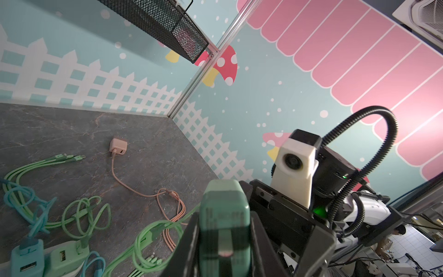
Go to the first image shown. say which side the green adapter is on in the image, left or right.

left

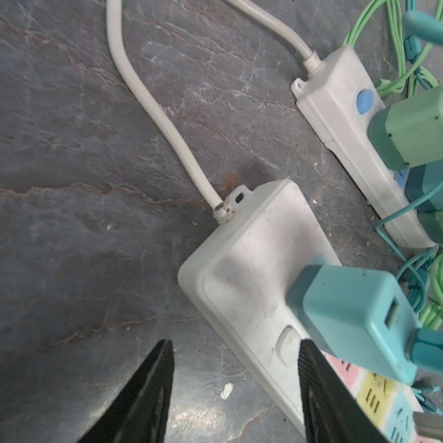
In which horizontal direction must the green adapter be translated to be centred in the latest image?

left

